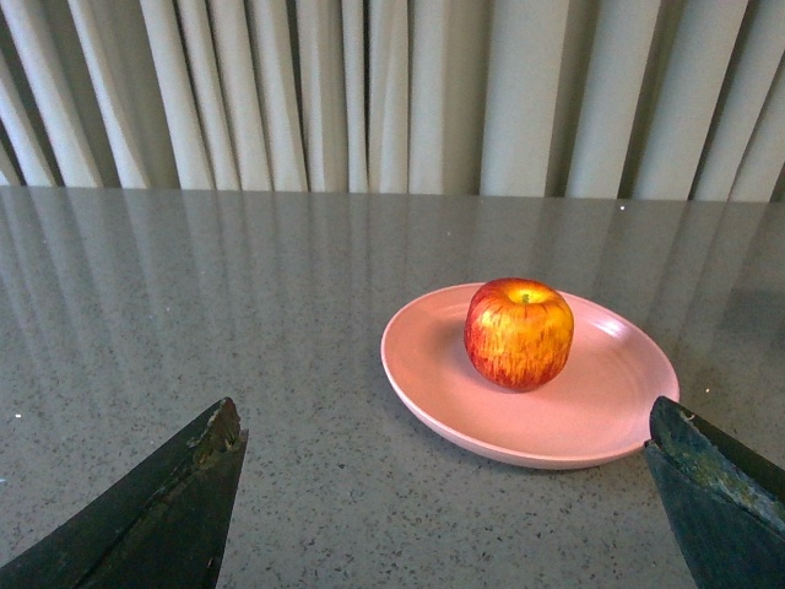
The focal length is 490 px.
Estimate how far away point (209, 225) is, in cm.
61.4
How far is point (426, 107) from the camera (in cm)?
66.3
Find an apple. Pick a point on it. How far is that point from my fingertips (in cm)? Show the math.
Where the fingertips would meet: at (435, 404), depth ≈ 10.2 cm
Apple: at (519, 328), depth ≈ 30.0 cm
Ahead = object depth - fingertip depth = 30.0 - 10.2 = 19.8 cm
Right of the fingertips ≈ 6.9 cm
Down from the fingertips ≈ -0.5 cm
Straight-line distance = √(ahead² + right² + down²) = √(19.8² + 6.9² + (-0.5)²) = 21.0 cm
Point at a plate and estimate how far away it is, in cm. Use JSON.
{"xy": [584, 420], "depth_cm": 31.2}
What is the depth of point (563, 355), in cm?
31.5
